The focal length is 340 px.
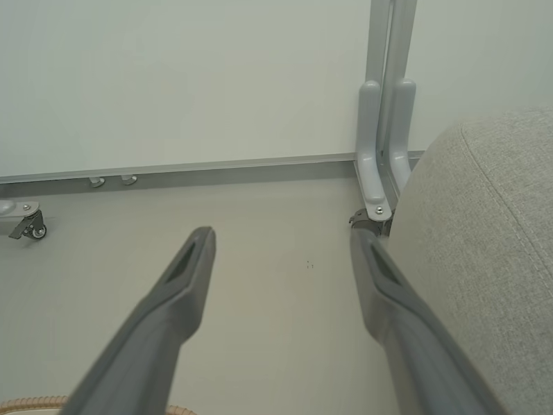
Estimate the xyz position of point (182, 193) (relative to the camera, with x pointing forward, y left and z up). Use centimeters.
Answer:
(83.2, 23.2, 3.5)

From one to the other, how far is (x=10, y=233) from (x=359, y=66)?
860 millimetres

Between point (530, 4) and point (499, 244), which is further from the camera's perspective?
point (530, 4)

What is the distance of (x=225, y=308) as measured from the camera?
22.94 inches

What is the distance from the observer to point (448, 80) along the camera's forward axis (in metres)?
0.646

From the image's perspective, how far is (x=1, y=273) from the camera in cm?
69.1

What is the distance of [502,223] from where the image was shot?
0.803 feet

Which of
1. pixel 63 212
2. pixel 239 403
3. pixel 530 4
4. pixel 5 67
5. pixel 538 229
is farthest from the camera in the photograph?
pixel 63 212

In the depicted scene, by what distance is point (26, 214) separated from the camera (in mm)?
709

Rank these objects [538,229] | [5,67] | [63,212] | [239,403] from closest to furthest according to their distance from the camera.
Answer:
1. [538,229]
2. [239,403]
3. [5,67]
4. [63,212]

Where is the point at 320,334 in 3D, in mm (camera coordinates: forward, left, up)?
(533, -69, -200)

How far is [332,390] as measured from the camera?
1.547ft

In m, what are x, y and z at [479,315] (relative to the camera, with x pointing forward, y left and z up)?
(0.231, -0.138, -0.073)

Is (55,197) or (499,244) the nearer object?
(499,244)

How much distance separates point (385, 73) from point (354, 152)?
0.580ft

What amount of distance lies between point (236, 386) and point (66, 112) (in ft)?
2.094

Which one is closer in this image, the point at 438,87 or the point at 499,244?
the point at 499,244

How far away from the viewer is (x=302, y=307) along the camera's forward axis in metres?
0.570

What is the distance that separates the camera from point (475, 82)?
0.648 m

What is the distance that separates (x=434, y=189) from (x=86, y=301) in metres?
0.612

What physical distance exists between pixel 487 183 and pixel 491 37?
0.473 m

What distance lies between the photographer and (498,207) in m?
0.254

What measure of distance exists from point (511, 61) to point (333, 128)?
34.0 centimetres
